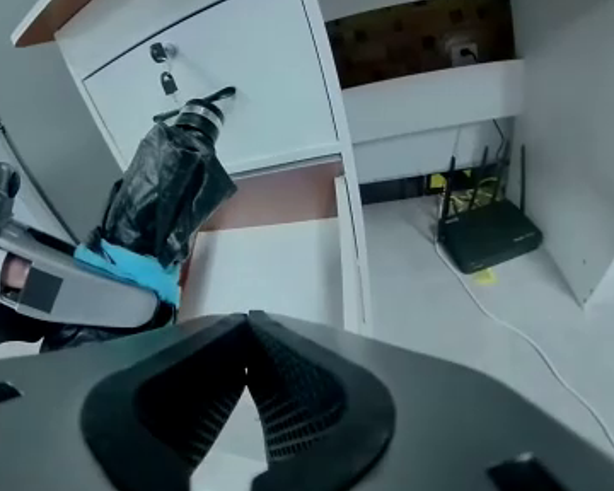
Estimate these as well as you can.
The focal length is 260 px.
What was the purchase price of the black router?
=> The photo cannot show that.
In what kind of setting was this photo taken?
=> It was taken indoors, beside white furniture with drawers and shelving.
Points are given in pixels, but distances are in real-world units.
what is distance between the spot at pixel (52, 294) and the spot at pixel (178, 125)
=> It's about 14.6 cm.
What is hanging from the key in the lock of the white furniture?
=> Another key or a black tag.
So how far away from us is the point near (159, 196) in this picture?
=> Somewhere near 12.8 cm.
